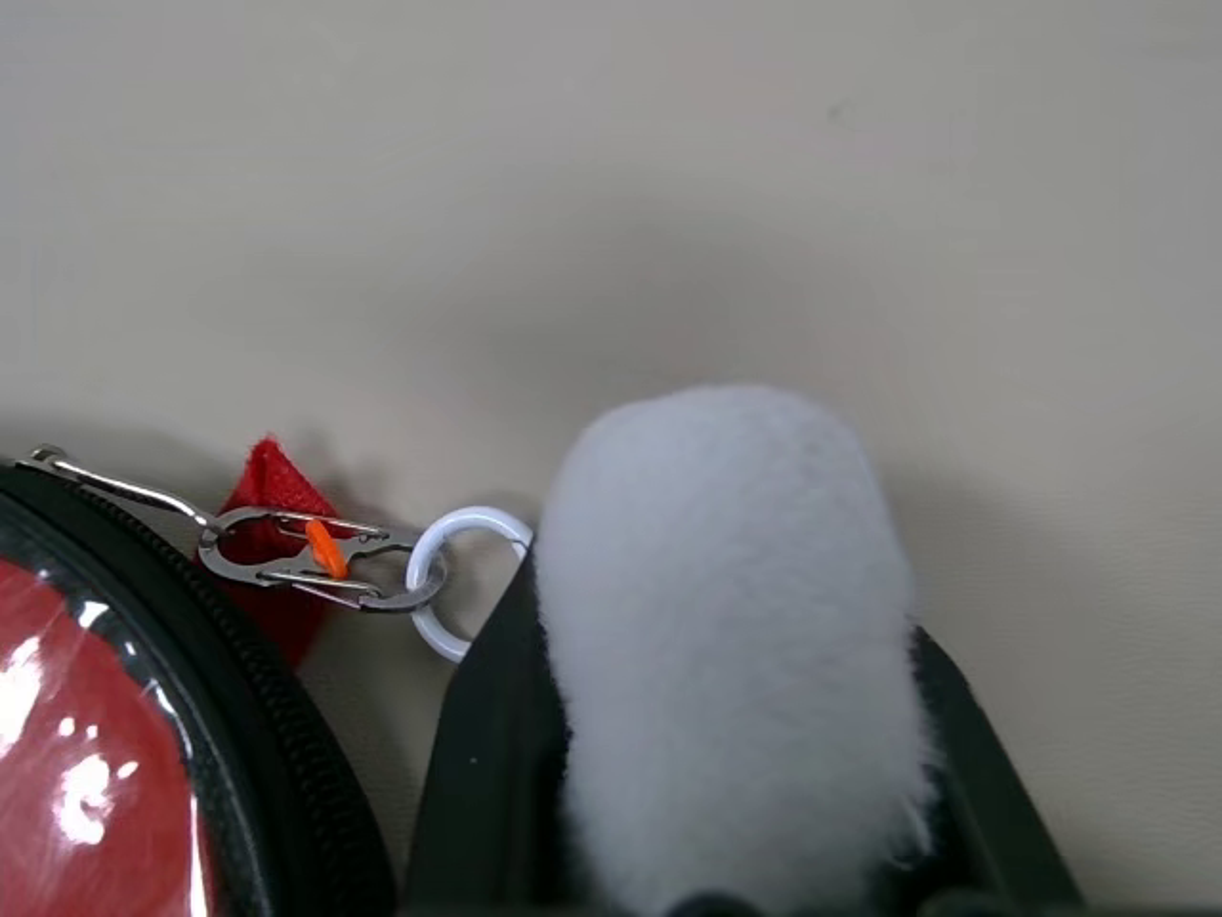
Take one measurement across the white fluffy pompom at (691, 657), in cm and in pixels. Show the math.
True size ≈ 3.2 cm
Endpoints: (553, 676), (913, 629)
Size in pixels = √((913 - 553)² + (676 - 629)²) = 363 px
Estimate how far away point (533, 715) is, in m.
0.063
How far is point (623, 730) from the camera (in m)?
0.059
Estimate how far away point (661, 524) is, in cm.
6.4
